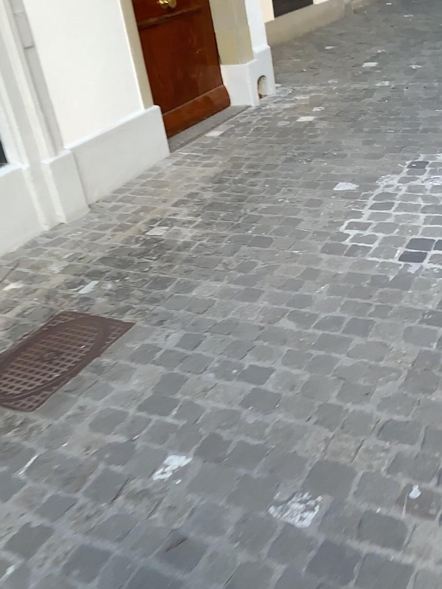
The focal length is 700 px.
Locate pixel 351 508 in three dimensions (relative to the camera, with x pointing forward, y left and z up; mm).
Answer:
(1633, -305, -499)

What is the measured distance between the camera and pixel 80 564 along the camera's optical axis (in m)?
1.63

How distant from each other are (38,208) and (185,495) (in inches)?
81.9

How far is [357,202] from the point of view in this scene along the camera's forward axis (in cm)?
315

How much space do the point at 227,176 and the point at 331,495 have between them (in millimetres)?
2351

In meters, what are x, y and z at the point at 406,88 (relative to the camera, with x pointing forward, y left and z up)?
(4.66, -1.27, 1.41)

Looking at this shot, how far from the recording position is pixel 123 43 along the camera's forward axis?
3835mm

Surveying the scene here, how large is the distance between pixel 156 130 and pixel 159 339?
203 centimetres

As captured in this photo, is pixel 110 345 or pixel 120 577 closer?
pixel 120 577

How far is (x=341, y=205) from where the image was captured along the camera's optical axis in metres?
3.14

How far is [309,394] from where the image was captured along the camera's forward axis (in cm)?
202

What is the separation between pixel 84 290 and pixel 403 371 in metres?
1.37

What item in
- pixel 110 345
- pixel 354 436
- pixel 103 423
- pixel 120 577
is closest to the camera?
pixel 120 577

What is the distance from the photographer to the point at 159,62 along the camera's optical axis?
4.38m

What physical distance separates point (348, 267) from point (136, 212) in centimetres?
129

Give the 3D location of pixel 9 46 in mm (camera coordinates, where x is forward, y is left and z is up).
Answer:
(3173, 965, 1134)

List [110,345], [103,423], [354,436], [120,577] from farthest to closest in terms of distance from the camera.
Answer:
[110,345]
[103,423]
[354,436]
[120,577]

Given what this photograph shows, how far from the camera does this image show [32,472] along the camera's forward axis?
1.93 meters

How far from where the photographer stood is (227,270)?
277cm

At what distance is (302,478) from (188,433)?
14.8 inches

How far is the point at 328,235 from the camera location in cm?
290

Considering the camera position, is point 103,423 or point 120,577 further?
point 103,423
